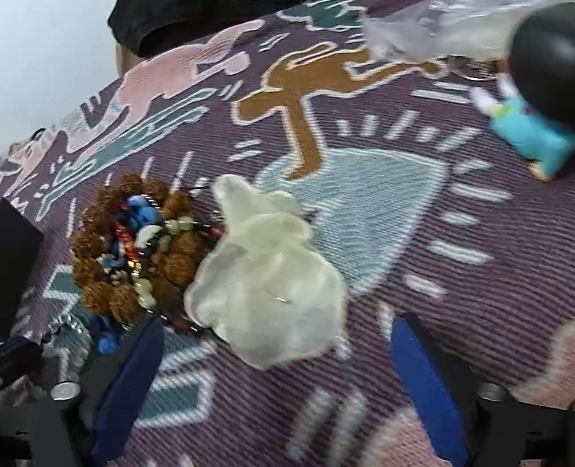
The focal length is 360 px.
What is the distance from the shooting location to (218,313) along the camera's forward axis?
157mm

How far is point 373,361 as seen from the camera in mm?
133

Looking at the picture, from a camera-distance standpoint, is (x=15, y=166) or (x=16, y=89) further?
(x=16, y=89)

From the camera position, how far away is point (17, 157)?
1.523 ft

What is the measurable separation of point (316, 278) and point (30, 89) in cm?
200.3

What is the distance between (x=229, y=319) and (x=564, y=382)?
0.143m

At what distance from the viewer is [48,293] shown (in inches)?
9.30

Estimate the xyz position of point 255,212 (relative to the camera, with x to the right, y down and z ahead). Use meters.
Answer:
(-0.016, -0.011, 0.179)

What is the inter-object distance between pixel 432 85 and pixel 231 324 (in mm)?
210

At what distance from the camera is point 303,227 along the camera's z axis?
0.176 meters

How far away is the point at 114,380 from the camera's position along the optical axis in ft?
0.246

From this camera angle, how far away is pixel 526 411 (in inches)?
2.50

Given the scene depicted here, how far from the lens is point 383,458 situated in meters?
0.108

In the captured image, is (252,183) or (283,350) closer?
(283,350)

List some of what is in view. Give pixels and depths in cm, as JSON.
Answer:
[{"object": "patterned tabletop", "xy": [533, 267], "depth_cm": 12.8}, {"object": "pale pouch", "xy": [270, 290], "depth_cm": 15.9}]

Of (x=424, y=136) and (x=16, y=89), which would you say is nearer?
(x=424, y=136)

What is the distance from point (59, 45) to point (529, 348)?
1949mm

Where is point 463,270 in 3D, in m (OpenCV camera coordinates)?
(0.076, 0.016, 0.142)
